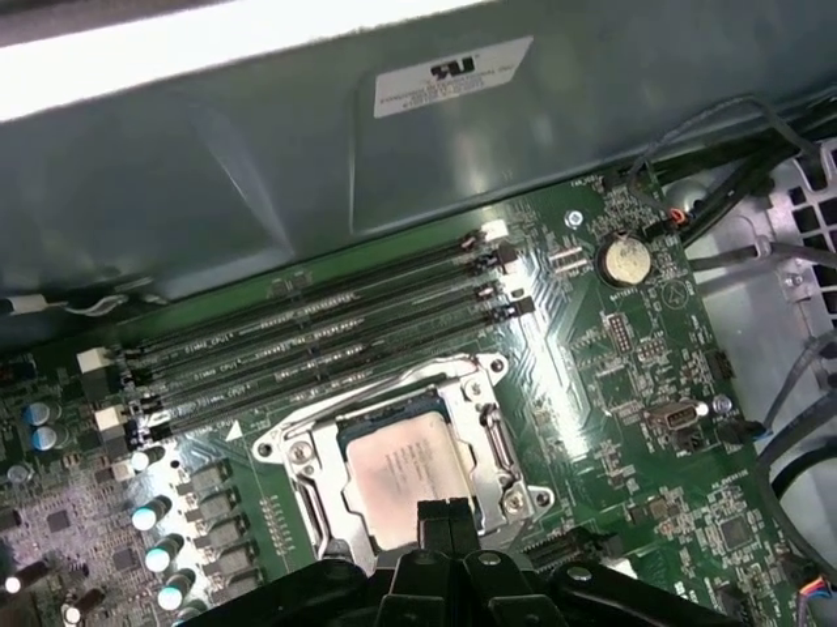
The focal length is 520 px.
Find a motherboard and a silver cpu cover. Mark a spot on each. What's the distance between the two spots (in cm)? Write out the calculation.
Motherboard: at (513, 355), depth ~ 20.8 cm
Silver cpu cover: at (375, 450), depth ~ 19.1 cm
Offset in the image plane ~ 6.3 cm
Depth offset = 20.8 - 19.1 = 1.7 cm
Straight-line distance = sqrt(offset in the image plane**2 + depth offset**2) = sqrt(6.3**2 + 1.7**2) = 6.5 cm
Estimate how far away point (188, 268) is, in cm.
17.3
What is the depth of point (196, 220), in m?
0.130
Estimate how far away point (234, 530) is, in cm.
18.3
